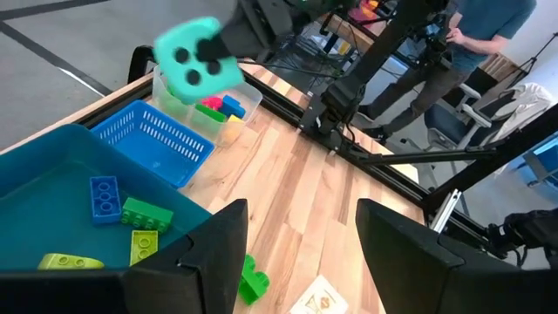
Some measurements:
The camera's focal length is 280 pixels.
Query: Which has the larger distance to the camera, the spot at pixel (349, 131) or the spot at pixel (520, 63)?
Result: spot at pixel (520, 63)
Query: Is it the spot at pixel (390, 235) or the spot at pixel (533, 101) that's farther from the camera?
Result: spot at pixel (533, 101)
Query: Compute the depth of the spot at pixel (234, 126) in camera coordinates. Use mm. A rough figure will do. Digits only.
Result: 547
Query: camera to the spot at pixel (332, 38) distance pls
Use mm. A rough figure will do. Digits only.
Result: 2846
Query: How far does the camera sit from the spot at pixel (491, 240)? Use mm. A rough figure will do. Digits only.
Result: 792
